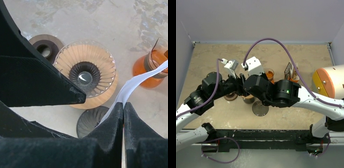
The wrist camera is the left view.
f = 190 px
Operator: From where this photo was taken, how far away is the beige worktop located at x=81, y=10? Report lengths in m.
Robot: 0.536m
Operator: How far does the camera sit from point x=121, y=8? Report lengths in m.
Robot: 0.539m
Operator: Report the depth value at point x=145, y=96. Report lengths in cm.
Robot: 48.4cm
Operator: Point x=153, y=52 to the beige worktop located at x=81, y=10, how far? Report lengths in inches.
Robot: 9.8in
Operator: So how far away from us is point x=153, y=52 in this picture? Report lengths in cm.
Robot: 39.9cm
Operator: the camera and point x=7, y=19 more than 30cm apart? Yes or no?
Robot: no
